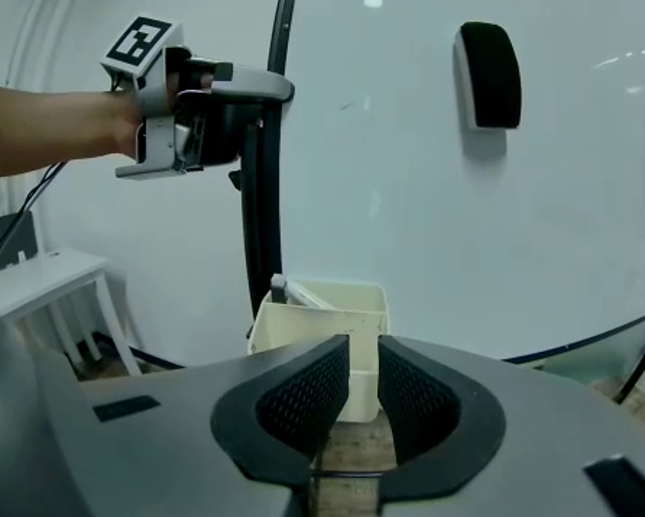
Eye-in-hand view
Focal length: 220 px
Tell me how far into the scene the point at (240, 320) sits, measured from the camera.
A) 150 cm B) 92 cm
=> B
Tell me how far into the scene the point at (399, 372) sits, measured from the camera.
A) 9 cm B) 6 cm
=> A
Tell me how far into the scene the point at (259, 42) sits, measured from the camera.
A) 60 cm B) 28 cm C) 13 cm
=> A
Tell me how far into the scene the point at (428, 417) sits, measured from the camera.
A) 7 cm B) 4 cm
=> A
Tell me how far into the scene the point at (208, 236) sits, measured from the camera.
A) 47 cm B) 80 cm
=> B
